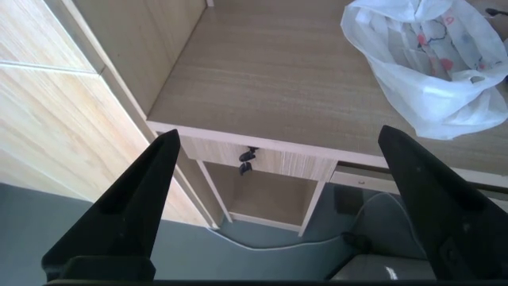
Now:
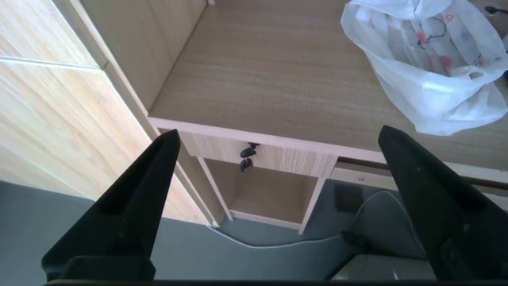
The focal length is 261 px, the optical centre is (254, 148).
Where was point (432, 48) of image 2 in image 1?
[432, 50]
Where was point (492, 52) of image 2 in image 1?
[493, 56]
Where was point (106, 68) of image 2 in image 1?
[103, 73]
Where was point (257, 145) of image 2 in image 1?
[256, 149]
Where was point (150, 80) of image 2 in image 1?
[148, 84]
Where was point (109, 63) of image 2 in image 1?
[106, 68]
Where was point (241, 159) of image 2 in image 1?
[240, 162]
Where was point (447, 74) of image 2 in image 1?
[447, 77]
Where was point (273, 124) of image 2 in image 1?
[272, 128]
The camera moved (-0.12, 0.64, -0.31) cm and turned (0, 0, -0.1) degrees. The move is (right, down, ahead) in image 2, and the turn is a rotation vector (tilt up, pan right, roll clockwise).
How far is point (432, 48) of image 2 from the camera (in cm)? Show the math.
Match in image 1: (432, 50)
Lens distortion: small
With the camera's turn undone = (432, 50) rotated by (0, 0, 0.1) degrees = (432, 50)
Shift in y = 50 - 48 = 2 px, too small to triangulate
Depth ≈ 43.8 cm
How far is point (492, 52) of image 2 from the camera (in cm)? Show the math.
Match in image 1: (493, 56)
Lens distortion: small
With the camera's turn undone = (493, 56) rotated by (0, 0, 0.1) degrees = (493, 56)
Shift in y = 56 - 52 = 4 px, too small to triangulate
Depth ≈ 36.6 cm
